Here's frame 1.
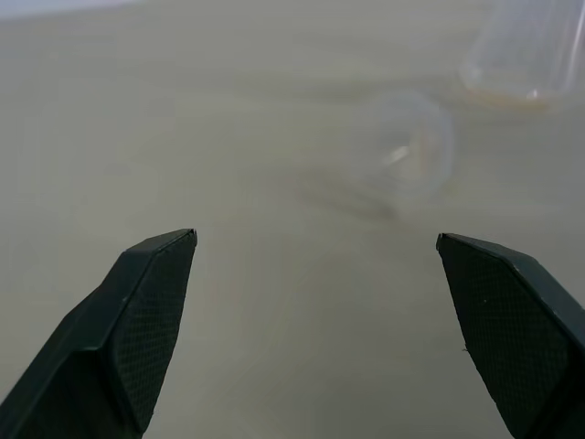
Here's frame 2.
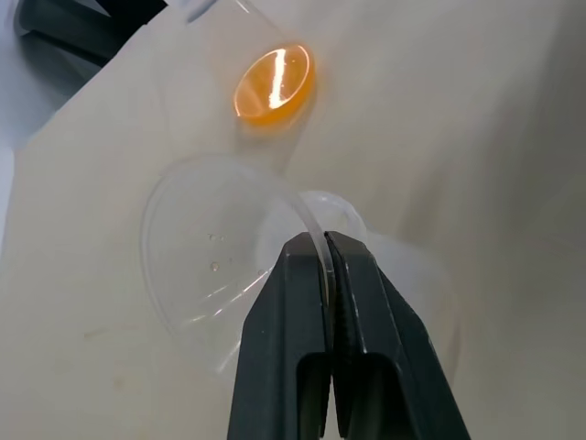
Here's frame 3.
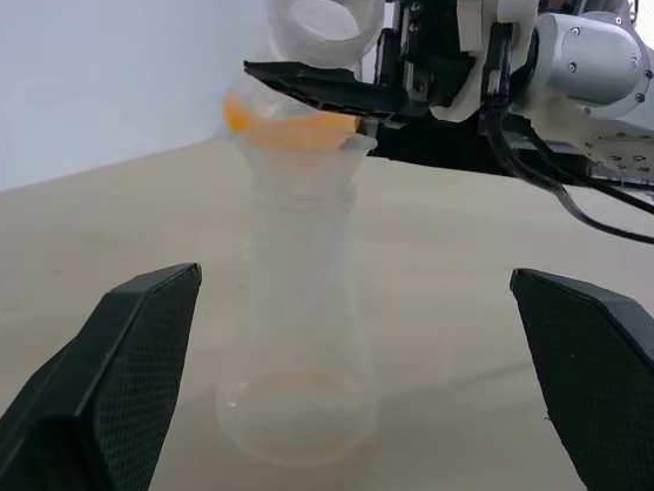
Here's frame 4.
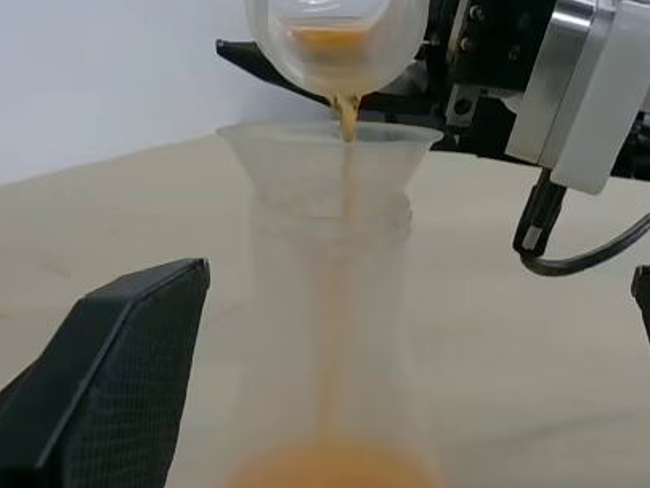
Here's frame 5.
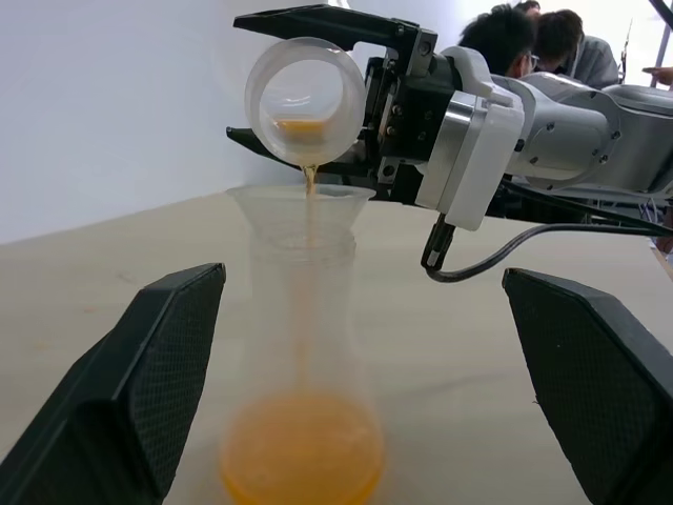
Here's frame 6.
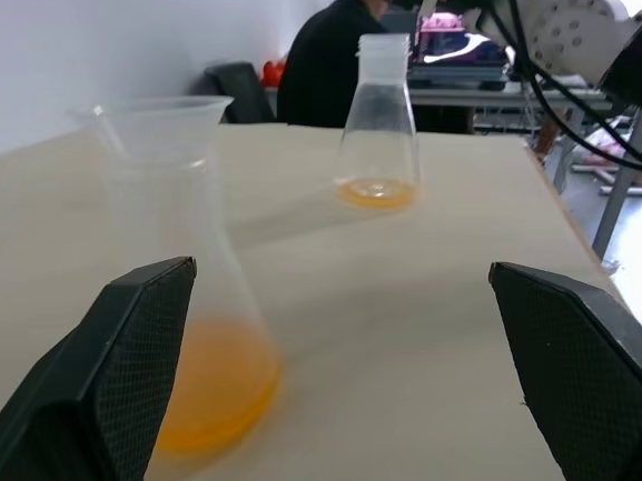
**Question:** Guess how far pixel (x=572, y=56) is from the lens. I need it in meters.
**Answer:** The distance between the lens and pixel (x=572, y=56) is 0.325 meters.

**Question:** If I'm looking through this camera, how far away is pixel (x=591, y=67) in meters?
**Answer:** Pixel (x=591, y=67) appears at a camera distance of 0.322 meters.

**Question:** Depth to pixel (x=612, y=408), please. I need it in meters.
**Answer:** Pixel (x=612, y=408) sits 0.061 meters from the camera.

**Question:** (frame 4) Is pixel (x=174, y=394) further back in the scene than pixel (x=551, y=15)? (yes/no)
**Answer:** no

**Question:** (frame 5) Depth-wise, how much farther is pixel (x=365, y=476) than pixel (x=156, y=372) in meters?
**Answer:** Along the optical axis, pixel (x=365, y=476) is offset behind pixel (x=156, y=372) by 0.152 meters.

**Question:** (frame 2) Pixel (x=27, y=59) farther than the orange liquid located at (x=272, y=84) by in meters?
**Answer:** Subtracting the depth of the orange liquid located at (x=272, y=84) from that of pixel (x=27, y=59) gives 0.528 meters.

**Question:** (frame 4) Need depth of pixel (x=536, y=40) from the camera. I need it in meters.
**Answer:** The range from the camera to pixel (x=536, y=40) is 0.175 meters.

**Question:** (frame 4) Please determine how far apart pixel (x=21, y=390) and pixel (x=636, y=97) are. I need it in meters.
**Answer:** The distance of pixel (x=21, y=390) from pixel (x=636, y=97) is about 0.157 meters.

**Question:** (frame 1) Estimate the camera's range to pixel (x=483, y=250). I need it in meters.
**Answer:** The z-distance from the camera to pixel (x=483, y=250) is 0.080 meters.

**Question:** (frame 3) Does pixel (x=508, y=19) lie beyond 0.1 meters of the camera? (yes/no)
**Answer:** yes

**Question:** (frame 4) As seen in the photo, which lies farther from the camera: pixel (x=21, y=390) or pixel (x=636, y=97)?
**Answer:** In terms of distance to the camera, between pixel (x=21, y=390) and pixel (x=636, y=97) the larger belongs to pixel (x=636, y=97).

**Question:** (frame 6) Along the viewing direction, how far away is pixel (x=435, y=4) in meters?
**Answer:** From where the picture was taken, pixel (x=435, y=4) is about 0.360 meters away.

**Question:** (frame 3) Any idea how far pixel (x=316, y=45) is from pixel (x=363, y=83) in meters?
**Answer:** distance from pixel (x=316, y=45) to pixel (x=363, y=83) is roughly 0.027 meters

